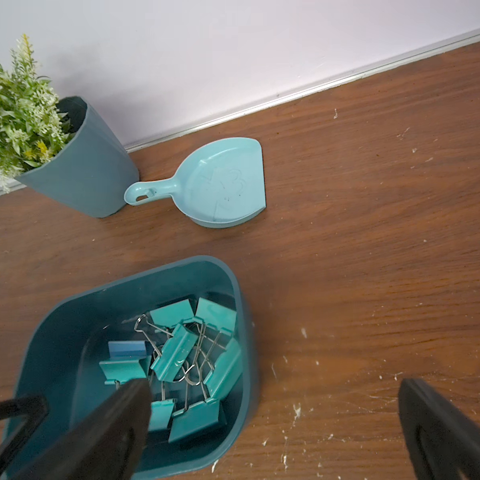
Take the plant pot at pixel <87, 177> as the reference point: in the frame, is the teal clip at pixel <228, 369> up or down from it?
Down
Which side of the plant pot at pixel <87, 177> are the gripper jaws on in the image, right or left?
Right
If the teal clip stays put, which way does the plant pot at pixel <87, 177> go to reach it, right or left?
Right
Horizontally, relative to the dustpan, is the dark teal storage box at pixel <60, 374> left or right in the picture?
Left
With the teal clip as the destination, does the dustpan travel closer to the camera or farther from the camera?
Closer
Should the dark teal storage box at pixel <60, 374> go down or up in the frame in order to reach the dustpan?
Up
